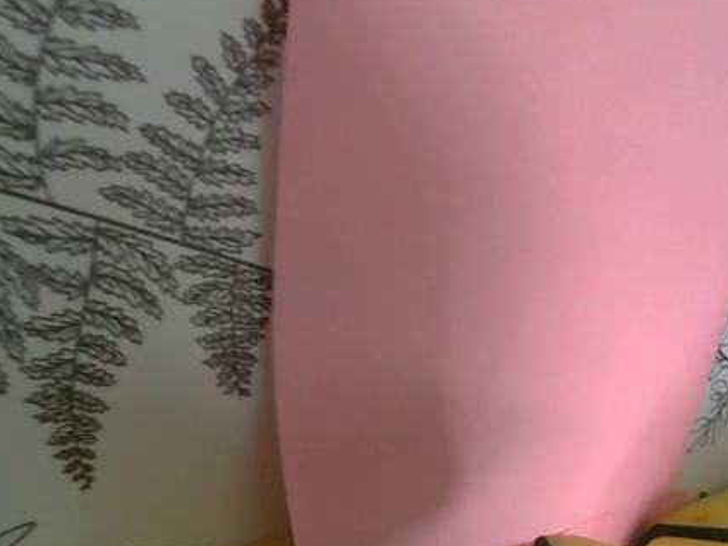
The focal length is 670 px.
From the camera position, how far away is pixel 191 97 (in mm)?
71

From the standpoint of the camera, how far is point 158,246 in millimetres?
72

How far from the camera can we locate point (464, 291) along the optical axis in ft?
0.299

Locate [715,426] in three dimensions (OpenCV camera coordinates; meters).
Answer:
(0.081, 0.035, 0.145)

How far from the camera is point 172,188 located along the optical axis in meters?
0.072

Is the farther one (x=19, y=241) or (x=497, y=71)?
(x=497, y=71)

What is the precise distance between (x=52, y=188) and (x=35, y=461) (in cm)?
2.8

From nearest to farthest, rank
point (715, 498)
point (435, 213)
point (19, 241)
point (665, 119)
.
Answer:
point (19, 241)
point (435, 213)
point (665, 119)
point (715, 498)

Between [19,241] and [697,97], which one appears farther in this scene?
[697,97]

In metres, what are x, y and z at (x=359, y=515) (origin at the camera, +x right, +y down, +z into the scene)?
(-0.001, 0.033, 0.090)

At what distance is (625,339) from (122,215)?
84 millimetres

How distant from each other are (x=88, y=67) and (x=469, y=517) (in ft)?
0.262

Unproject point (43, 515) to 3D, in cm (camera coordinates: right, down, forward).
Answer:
(-3.4, 2.6, 7.2)

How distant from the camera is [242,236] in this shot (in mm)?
77

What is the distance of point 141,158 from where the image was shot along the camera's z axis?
70 millimetres

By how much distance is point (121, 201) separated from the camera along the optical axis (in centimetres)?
6.9

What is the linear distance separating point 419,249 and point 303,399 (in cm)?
2.4

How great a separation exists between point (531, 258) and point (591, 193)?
0.015 meters

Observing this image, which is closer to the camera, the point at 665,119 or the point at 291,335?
the point at 291,335

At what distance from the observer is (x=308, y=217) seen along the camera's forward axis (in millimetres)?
80

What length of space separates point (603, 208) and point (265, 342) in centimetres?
5.7

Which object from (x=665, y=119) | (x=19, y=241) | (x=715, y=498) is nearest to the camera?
(x=19, y=241)

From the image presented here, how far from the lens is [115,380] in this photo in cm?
7.3
